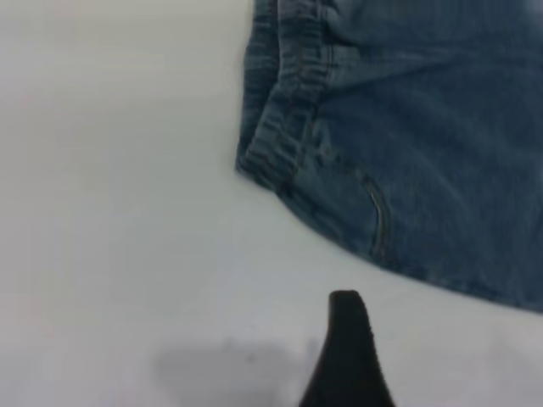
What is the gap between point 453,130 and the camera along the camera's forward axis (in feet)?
1.344

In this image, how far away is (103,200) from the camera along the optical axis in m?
0.391

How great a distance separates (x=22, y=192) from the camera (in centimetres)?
38.5

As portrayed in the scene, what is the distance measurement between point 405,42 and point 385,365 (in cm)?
24.9

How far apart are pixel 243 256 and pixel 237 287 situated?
2.4cm

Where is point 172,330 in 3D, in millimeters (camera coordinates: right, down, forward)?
(-73, 85, 366)

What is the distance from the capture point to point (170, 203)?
39.8cm

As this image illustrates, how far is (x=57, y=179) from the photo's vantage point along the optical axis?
392 mm

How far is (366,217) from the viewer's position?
390 mm

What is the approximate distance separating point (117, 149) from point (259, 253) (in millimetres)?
137

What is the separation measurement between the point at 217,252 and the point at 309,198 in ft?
0.262

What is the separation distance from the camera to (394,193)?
394 mm

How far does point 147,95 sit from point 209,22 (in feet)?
0.292

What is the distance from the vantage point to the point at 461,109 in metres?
0.413

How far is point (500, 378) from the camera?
381 millimetres

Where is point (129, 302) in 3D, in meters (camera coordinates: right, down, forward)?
(-0.105, 0.066, 0.370)

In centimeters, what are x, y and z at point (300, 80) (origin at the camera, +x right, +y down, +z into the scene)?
(1.8, -9.9, 39.7)

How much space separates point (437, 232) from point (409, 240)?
2.3 cm
